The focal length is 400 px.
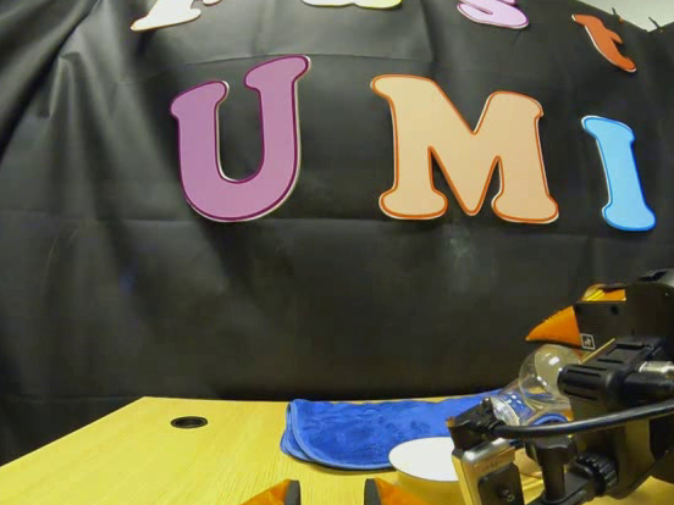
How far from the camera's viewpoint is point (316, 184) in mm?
639

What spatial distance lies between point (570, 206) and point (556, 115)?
0.24m

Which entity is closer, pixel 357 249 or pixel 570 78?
pixel 357 249

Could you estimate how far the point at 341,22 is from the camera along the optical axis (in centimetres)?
71.6

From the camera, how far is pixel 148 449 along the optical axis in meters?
0.35

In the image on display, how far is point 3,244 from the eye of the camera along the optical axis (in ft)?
1.65

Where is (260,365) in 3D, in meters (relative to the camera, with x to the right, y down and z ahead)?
(-0.123, 0.203, 0.591)

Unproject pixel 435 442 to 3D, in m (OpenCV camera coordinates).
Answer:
(0.082, 0.172, 0.275)

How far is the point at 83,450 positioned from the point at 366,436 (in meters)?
0.33

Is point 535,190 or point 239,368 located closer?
point 239,368

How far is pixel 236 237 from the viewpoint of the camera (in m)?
0.62

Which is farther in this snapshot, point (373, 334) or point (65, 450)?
point (373, 334)

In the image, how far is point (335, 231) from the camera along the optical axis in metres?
0.63

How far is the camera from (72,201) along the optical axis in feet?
1.97

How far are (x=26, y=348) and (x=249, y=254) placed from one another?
17.60 inches

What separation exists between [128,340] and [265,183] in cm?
37.8

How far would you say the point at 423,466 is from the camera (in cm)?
23.5

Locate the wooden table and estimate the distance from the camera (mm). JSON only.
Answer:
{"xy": [65, 501], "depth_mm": 197}
